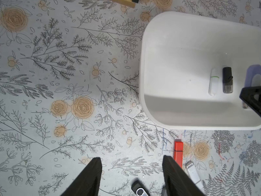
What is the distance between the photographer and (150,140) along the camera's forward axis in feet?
0.741

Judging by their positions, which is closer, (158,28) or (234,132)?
(158,28)

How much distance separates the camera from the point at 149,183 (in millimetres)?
226

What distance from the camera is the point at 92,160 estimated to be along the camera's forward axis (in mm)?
85

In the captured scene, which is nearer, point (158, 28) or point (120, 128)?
point (158, 28)

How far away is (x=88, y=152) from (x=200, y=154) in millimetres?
236

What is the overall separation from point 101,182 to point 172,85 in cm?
22.6

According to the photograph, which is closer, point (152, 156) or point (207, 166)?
point (152, 156)

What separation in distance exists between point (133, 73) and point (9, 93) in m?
0.219

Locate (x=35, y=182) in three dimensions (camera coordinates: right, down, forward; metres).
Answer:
(-0.167, 0.139, 0.190)

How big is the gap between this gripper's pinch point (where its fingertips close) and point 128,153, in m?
0.134

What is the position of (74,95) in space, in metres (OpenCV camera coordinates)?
(-0.102, -0.004, 0.201)

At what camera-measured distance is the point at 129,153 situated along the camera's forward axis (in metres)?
0.219

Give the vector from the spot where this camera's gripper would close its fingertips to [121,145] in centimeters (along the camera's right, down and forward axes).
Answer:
(-1.6, 3.7, 12.1)

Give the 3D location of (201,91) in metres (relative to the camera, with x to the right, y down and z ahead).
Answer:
(0.155, -0.014, 0.241)

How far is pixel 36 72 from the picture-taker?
0.190m

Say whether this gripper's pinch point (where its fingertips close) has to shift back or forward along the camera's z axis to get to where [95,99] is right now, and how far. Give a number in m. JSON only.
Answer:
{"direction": "forward", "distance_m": 0.112}

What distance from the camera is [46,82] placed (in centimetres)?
19.3

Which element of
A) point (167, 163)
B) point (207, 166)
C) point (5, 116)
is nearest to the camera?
point (167, 163)

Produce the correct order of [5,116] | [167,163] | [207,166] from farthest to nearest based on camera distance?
[207,166], [5,116], [167,163]

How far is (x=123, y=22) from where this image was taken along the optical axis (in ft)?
0.706

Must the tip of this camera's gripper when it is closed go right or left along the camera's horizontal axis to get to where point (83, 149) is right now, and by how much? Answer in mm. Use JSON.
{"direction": "left", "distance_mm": 86}

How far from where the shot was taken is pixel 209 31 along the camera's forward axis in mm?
197

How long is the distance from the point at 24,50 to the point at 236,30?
1.215 ft

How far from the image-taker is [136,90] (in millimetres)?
220

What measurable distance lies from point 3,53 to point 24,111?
0.318ft

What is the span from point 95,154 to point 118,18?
250 mm
